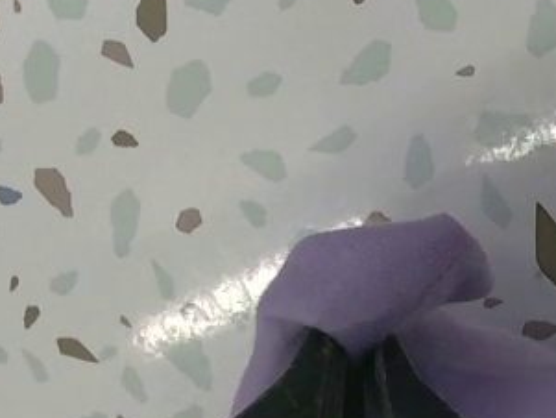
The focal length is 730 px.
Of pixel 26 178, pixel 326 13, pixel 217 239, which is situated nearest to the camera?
pixel 326 13

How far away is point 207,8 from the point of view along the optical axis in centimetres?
23.4

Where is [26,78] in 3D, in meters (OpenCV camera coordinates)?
(-0.087, -0.045, 0.267)

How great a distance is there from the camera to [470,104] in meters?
0.203

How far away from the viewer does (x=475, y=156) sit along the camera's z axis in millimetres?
204

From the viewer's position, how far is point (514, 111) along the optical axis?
19.8 cm

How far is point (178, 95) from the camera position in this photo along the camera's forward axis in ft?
0.796

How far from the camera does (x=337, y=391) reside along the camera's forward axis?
10.2 cm

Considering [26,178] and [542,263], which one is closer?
[542,263]

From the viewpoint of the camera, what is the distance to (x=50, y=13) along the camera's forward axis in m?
0.259

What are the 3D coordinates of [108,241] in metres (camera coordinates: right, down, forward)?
(-0.059, 0.012, 0.262)

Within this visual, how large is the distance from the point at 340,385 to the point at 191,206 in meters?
0.148

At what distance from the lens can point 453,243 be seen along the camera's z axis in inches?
5.94

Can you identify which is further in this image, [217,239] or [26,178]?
[26,178]

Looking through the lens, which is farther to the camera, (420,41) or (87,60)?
(87,60)

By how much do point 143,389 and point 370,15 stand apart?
151mm

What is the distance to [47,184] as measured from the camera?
270mm

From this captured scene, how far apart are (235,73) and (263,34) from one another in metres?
0.015

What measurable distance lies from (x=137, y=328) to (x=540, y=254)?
141 millimetres

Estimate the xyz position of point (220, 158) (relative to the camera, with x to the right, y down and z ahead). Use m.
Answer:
(-0.018, -0.016, 0.239)

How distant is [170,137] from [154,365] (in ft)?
0.264

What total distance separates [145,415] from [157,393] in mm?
11

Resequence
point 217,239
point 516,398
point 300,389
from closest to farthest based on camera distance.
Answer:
point 300,389
point 516,398
point 217,239
